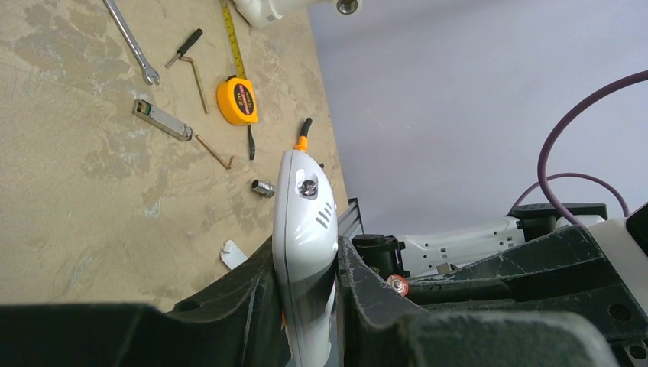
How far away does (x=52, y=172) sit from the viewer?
216mm

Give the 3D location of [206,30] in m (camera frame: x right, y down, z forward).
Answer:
(-0.148, -0.189, 0.395)

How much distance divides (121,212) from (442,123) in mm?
686

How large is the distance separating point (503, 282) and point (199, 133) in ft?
1.035

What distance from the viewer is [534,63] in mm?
687

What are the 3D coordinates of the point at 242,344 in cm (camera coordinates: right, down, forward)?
(-1.8, 3.3, 6.8)

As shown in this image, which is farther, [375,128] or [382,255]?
[375,128]

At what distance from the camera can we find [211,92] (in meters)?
0.384

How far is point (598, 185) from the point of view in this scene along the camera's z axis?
2.316 ft

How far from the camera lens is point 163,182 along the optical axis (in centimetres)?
30.1

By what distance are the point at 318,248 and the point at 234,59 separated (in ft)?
1.331

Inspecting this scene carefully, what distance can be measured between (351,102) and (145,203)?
0.621m

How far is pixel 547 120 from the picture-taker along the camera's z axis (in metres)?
0.703

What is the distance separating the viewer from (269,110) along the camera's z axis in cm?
50.9

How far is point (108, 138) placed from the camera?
0.256 m

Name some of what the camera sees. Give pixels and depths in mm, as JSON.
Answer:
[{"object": "orange tape measure", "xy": [237, 101], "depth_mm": 396}, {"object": "remote control", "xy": [304, 202], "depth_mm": 103}]

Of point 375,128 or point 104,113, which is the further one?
point 375,128

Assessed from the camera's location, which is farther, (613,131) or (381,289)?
(613,131)
